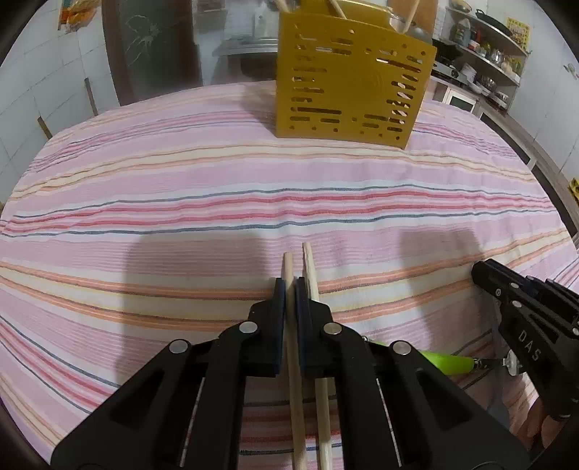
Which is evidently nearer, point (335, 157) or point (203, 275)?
point (203, 275)

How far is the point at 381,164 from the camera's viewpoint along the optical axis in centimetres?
19.1

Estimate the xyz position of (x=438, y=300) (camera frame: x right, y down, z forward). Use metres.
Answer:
(0.097, 0.046, 0.117)

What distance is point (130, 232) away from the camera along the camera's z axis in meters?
0.134

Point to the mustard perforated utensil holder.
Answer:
[349, 84]

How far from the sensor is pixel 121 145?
199 mm

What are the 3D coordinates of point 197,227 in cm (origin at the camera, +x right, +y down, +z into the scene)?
(-6.1, -0.2, 14.2)

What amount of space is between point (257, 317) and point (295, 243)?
65mm

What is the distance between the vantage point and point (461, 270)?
0.427 ft

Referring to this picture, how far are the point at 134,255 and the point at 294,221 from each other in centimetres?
11.3

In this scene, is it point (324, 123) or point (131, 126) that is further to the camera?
point (131, 126)

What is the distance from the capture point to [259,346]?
0.067 metres

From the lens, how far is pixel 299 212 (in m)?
0.153

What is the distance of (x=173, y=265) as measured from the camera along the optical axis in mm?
125

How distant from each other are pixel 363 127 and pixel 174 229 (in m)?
0.199

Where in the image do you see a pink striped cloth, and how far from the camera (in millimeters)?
(180, 202), 153 millimeters

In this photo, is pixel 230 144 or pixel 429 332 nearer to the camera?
pixel 429 332

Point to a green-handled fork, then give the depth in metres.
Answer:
(447, 362), 0.081 metres

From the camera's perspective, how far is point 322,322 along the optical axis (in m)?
0.079

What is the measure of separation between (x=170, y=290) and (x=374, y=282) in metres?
0.121
